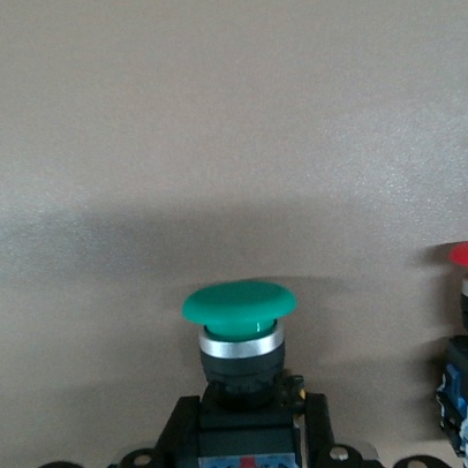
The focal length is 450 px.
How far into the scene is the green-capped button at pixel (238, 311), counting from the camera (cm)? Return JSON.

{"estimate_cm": 14.6}

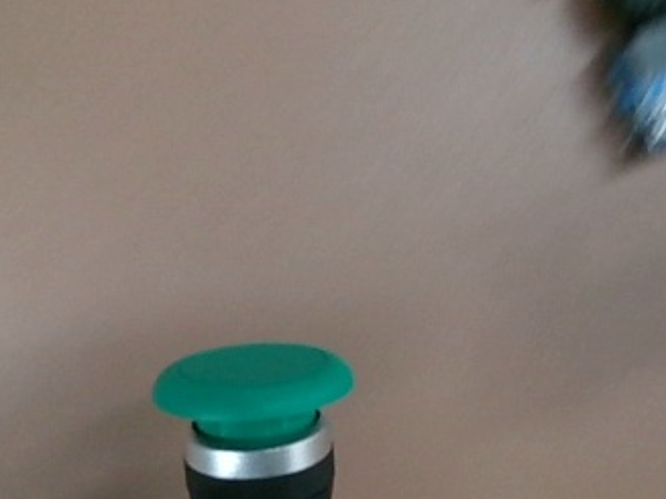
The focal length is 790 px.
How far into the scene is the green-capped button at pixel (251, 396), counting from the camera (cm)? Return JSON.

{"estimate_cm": 14.7}

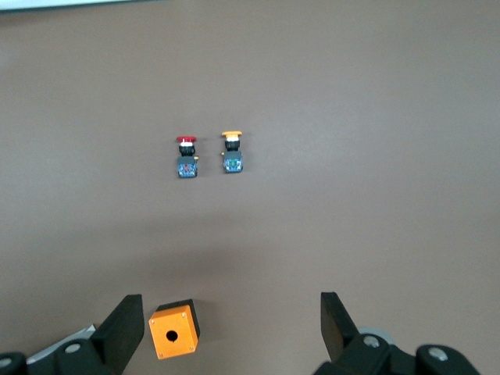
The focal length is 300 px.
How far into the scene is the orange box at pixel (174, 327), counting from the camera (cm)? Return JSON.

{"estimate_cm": 55.7}

